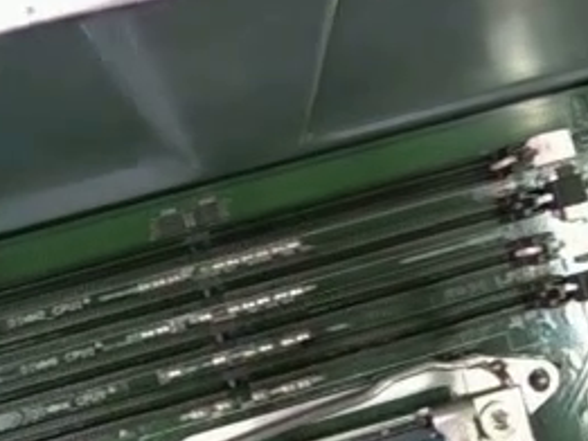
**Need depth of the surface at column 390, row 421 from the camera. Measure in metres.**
Roughly 0.193 metres.

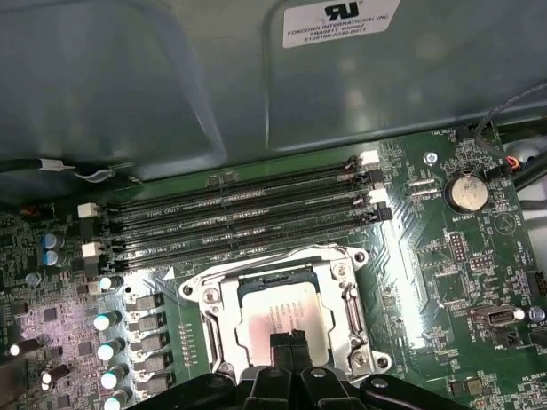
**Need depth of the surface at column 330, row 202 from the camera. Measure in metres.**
Roughly 0.193 metres.

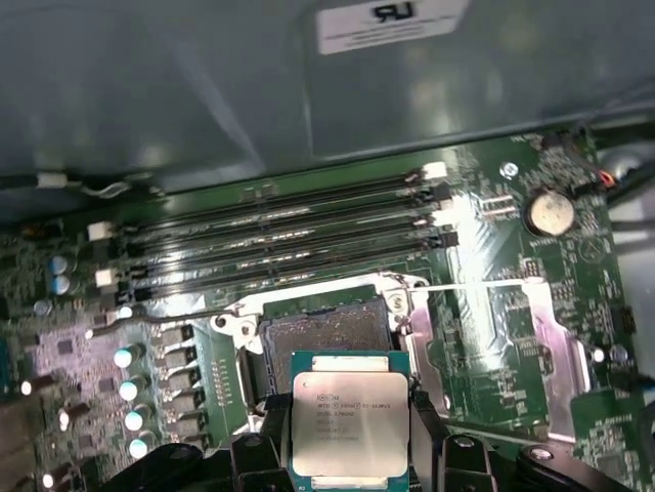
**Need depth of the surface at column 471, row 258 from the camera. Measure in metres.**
Roughly 0.191 metres.

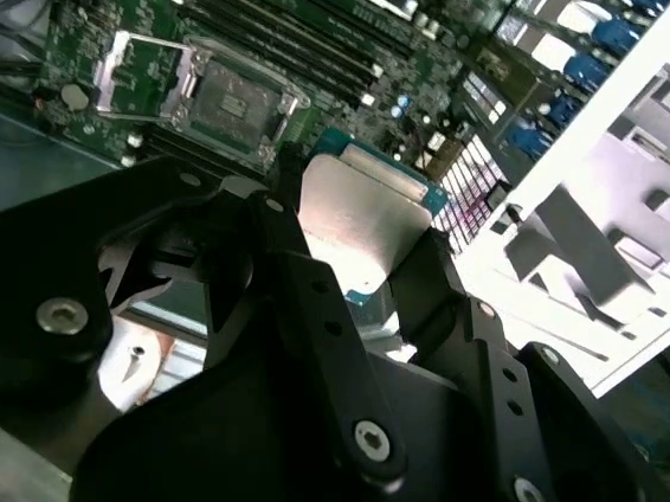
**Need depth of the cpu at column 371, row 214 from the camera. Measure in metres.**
Roughly 0.144 metres.

